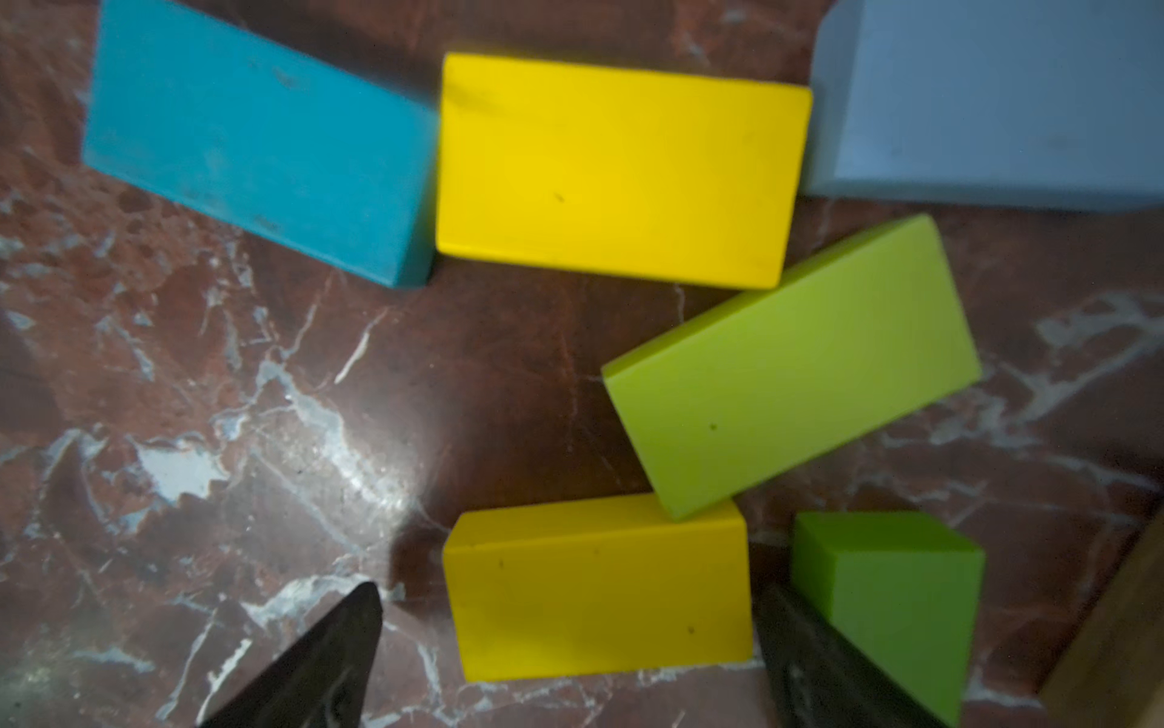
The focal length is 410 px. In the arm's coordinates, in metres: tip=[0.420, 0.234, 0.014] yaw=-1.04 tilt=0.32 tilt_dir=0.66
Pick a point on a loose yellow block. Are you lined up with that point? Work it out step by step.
Loose yellow block: pixel (599, 630)
Spot straight below the gripper: (571, 599)
Error right in the picture ≈ 0.006 m
Error up in the picture ≈ 0.002 m
Picture right, in the arm's axes = (cos(yaw), sin(yaw)) = (cos(-1.04), sin(-1.04)) = (0.506, -0.862)
Picture up, in the arm's axes = (-sin(yaw), cos(yaw)) = (0.862, 0.506)
Move = error right × picture right + error up × picture up = 0.006 × (0.506, -0.862) + 0.002 × (0.862, 0.506) = (0.005, -0.004) m
Goal = tip + move = (0.420, 0.234) + (0.005, -0.004) = (0.425, 0.230) m
Length of the move = √(0.005² + (-0.004)²) = 0.006 m
Lined up (within 0.02 m)? 0.006 < 0.02, so yes
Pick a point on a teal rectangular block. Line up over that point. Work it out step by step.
Teal rectangular block: pixel (252, 138)
Spot straight below the gripper: (571, 599)
Error right in the picture ≈ -0.055 m
Error up in the picture ≈ 0.090 m
Picture right, in the arm's axes = (cos(yaw), sin(yaw)) = (cos(-1.04), sin(-1.04)) = (0.506, -0.862)
Picture up, in the arm's axes = (-sin(yaw), cos(yaw)) = (0.862, 0.506)
Move = error right × picture right + error up × picture up = -0.055 × (0.506, -0.862) + 0.090 × (0.862, 0.506) = (0.050, 0.093) m
Goal = tip + move = (0.420, 0.234) + (0.050, 0.093) = (0.470, 0.327) m
Length of the move = √(0.050² + 0.093²) = 0.106 m
Lined up already (within 0.02 m)? 0.106 ≥ 0.02, so no
